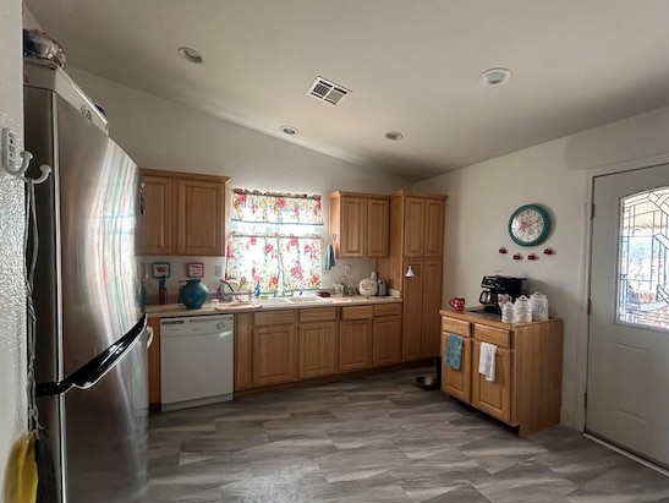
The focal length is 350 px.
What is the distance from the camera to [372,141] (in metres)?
3.95

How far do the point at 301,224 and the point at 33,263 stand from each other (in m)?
3.74

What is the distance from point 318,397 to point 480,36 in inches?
130

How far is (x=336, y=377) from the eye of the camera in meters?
4.06

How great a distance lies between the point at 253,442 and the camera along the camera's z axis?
8.96 feet

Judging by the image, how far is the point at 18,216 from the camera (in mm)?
563

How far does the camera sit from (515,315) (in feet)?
9.89

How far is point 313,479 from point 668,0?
322 cm

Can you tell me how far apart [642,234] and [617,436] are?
5.15 feet

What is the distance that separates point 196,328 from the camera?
3306 mm

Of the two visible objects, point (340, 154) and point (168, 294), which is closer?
point (168, 294)

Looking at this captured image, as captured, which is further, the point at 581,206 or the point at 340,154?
the point at 340,154

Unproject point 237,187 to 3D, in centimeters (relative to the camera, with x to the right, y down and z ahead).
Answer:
(-112, -73, 418)

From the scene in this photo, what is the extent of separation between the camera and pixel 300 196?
177 inches

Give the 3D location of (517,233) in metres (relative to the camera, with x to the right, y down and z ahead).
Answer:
(1.83, -0.18, 3.49)

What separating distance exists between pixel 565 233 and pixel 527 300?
2.21ft

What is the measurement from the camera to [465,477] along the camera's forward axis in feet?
7.48

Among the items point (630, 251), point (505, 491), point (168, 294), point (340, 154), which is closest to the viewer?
point (505, 491)

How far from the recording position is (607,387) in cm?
274

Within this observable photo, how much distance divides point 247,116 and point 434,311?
10.7 ft

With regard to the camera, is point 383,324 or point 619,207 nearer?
point 619,207

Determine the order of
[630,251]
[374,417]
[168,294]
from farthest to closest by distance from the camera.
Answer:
1. [168,294]
2. [374,417]
3. [630,251]

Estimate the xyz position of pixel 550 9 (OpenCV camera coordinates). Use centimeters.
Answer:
(110, -122, 182)
